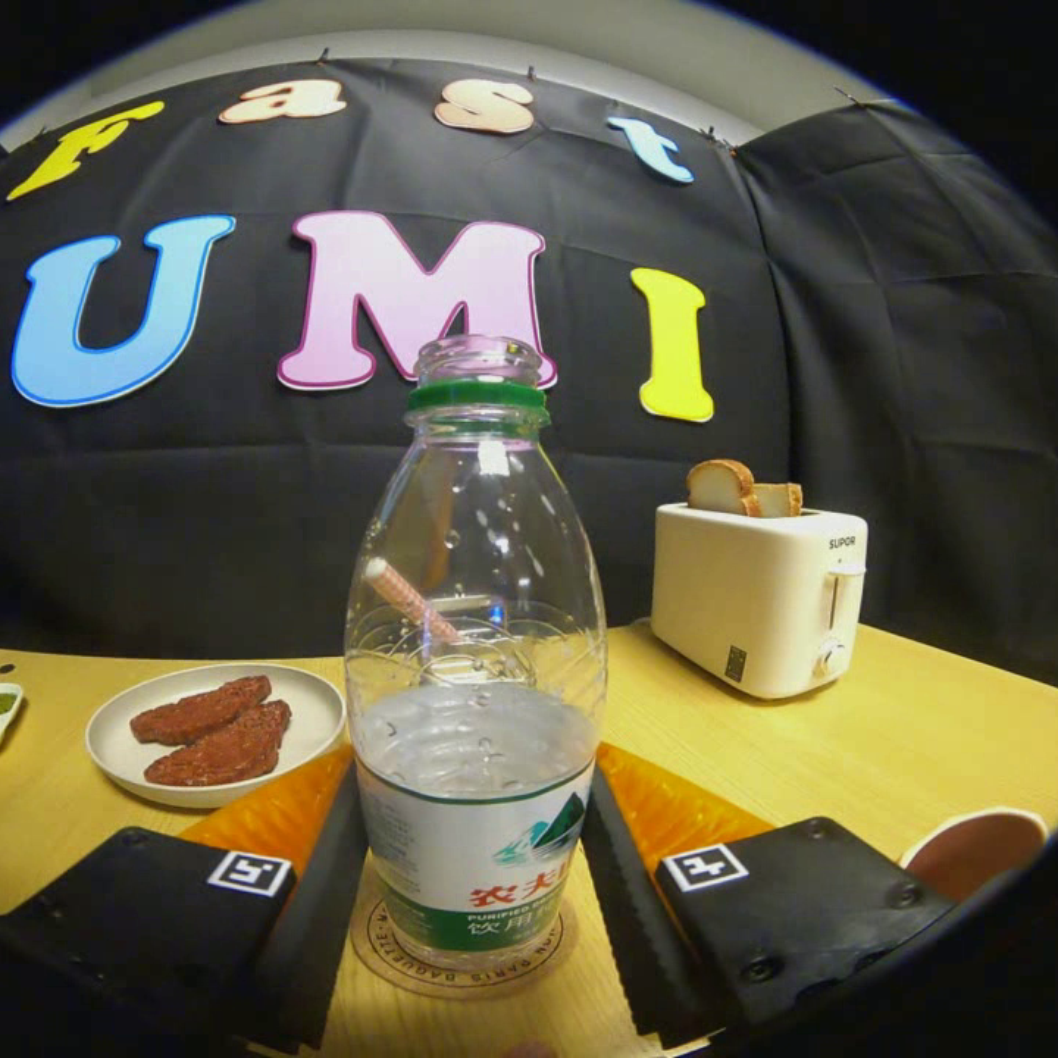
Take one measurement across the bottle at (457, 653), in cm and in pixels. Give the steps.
Physical span ≈ 5.7 cm
Edges: (346, 653), (604, 653)
Apparent span = 604 - 346 = 258 px
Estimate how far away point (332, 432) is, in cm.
50.2
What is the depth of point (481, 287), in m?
0.531
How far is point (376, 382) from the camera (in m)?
0.509
